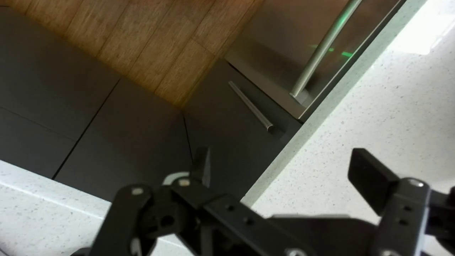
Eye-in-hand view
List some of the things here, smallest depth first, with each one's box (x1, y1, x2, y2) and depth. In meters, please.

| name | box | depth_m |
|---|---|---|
| stainless steel dishwasher | [225, 0, 405, 122] | 0.569 |
| dark gray cabinet | [0, 7, 121, 178] | 0.601 |
| dark gray cabinet | [55, 79, 192, 200] | 0.672 |
| dark gray cabinet | [184, 60, 301, 198] | 0.757 |

